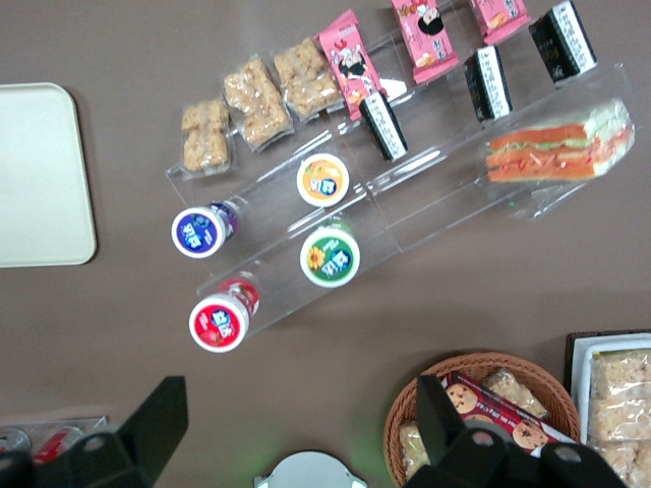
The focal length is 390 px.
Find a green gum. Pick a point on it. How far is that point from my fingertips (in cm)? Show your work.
Where the fingertips would meet: pixel (305, 379), depth ≈ 15.5 cm
Green gum: pixel (332, 254), depth ≈ 36.2 cm
Ahead = object depth - fingertip depth = 36.2 - 15.5 = 20.7 cm
Right of the fingertips ≈ 1.2 cm
Down from the fingertips ≈ -4.4 cm
Distance = √(ahead² + right² + down²) = √(20.7² + 1.2² + (-4.4)²) = 21.2 cm
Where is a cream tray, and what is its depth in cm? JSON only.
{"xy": [42, 173], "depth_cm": 58.7}
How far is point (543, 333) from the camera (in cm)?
61.4
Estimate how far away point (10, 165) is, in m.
0.586
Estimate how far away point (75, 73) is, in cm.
56.2
